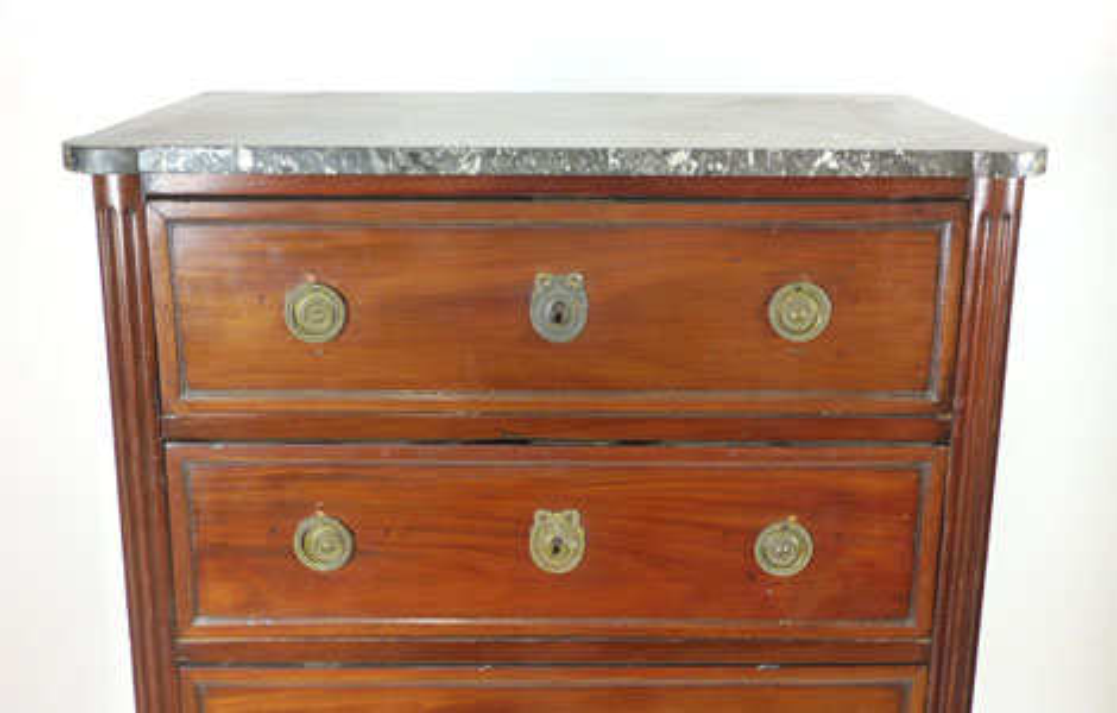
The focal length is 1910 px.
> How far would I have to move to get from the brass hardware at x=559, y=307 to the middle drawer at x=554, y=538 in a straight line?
Roughly 0.7 feet
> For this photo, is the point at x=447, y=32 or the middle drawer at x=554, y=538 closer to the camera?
The middle drawer at x=554, y=538
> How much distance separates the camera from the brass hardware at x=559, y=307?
Roughly 5.4 feet
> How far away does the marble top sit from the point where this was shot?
Roughly 5.5 feet
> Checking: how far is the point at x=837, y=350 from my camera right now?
Roughly 5.4 feet
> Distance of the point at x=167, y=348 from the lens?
Roughly 5.4 feet
